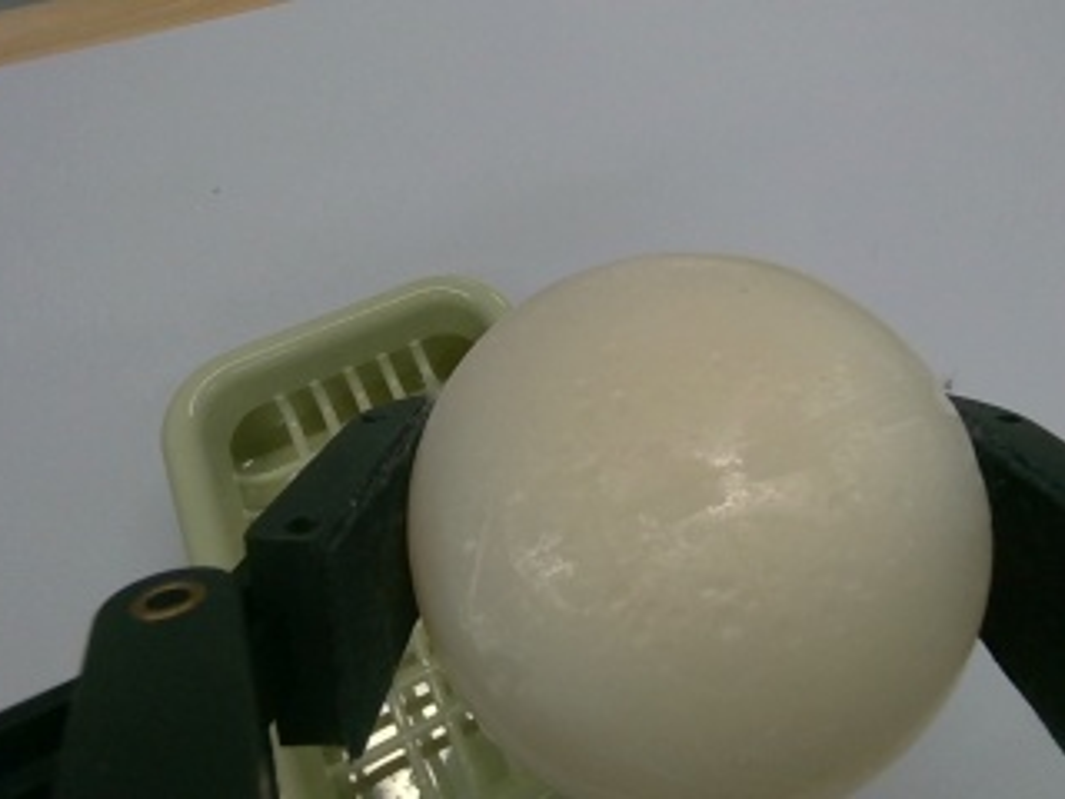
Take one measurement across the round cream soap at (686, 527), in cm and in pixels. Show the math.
Actual size ≈ 6.2 cm
Endpoints: (411, 527), (986, 527)
Size in the image = 986 − 411 = 575 px
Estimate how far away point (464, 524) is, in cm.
7.4
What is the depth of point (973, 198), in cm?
24.2
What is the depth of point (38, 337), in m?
0.206
